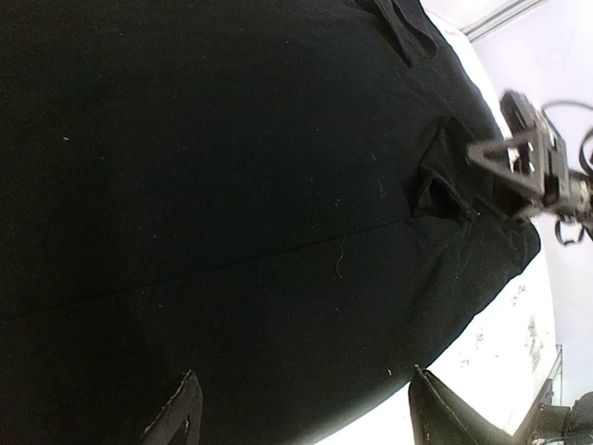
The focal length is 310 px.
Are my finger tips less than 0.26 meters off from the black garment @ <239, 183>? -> yes
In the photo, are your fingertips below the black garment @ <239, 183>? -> yes
